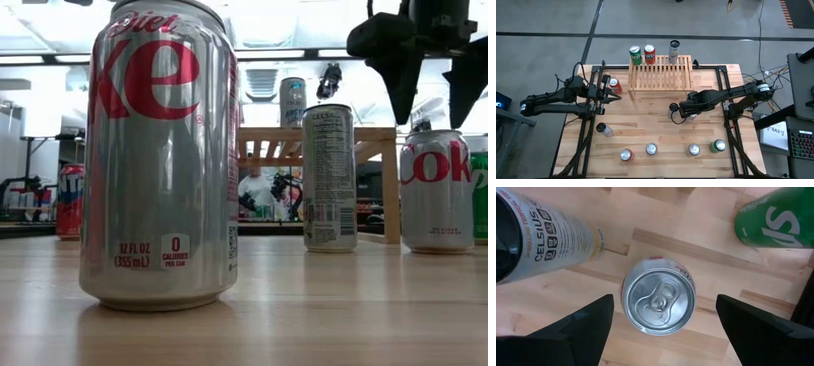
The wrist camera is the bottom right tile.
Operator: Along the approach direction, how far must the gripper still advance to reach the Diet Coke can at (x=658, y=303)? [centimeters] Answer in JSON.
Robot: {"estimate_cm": 1.1}
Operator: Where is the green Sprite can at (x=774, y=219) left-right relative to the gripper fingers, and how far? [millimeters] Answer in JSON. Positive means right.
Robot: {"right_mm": 106}
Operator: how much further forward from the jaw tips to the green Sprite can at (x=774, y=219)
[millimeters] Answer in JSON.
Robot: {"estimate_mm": 68}
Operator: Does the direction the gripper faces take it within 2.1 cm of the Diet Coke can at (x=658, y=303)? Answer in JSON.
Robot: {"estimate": true}
